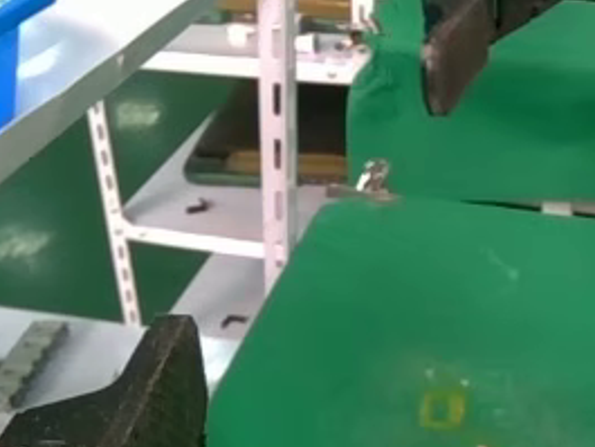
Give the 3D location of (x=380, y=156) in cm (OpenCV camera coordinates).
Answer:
(12.5, -9.6, 141.4)

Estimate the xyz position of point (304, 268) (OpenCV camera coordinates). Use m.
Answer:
(0.009, 0.039, 0.838)

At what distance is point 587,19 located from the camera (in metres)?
1.403

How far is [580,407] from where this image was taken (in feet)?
2.215

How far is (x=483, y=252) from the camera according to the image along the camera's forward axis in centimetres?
85.2

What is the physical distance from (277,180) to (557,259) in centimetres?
25.5

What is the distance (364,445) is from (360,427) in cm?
2.0

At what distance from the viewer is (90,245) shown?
231.5 cm

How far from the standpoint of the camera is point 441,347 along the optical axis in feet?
2.428

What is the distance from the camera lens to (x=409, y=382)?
2.321ft

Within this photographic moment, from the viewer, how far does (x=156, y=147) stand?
2.635 m

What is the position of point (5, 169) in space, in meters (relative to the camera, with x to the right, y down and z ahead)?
(-0.120, -0.022, 0.434)

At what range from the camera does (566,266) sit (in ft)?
2.719

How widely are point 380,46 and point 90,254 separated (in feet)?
3.739

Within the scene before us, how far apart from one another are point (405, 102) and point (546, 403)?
2.446 ft

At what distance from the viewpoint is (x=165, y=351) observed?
14.4cm

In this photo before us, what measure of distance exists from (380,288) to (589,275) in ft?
0.594
